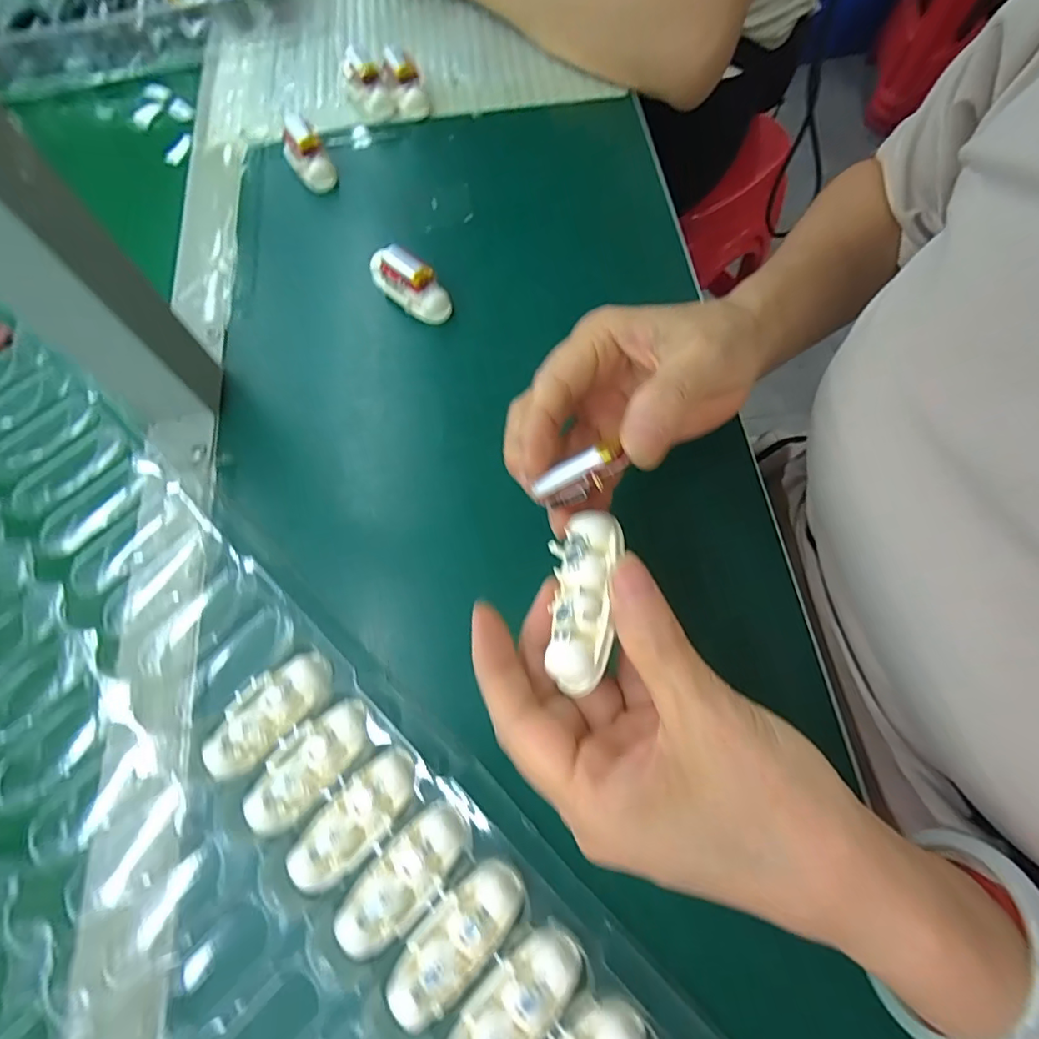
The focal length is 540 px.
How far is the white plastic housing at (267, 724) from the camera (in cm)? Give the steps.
Edge pixels: (206, 769), (325, 658)
Actual span ≈ 7.4 cm
Span in the image = √((325 − 206)² + (769 − 658)²) = 163 px
Depth = focal length × actual span / span in the image = 540 × 7.4 / 163 = 24.5 cm
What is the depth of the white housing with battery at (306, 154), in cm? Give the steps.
Edge pixels: (286, 115), (326, 194)
Actual span ≈ 6.2 cm
Span in the image = √((326 − 286)² + (194 − 115)²) = 89 px
Depth = focal length × actual span / span in the image = 540 × 6.2 / 89 = 37.6 cm
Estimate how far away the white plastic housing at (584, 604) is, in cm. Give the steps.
Edge pixels: (588, 510), (580, 698)
Actual span ≈ 6.5 cm
Span in the image = √((588 − 580)² + (698 − 510)²) = 188 px
Depth = focal length × actual span / span in the image = 540 × 6.5 / 188 = 18.7 cm
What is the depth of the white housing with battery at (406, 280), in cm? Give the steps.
Edge pixels: (373, 254), (450, 318)
Actual span ≈ 6.2 cm
Span in the image = √((450 − 373)² + (318 − 254)²) = 100 px
Depth = focal length × actual span / span in the image = 540 × 6.2 / 100 = 33.5 cm
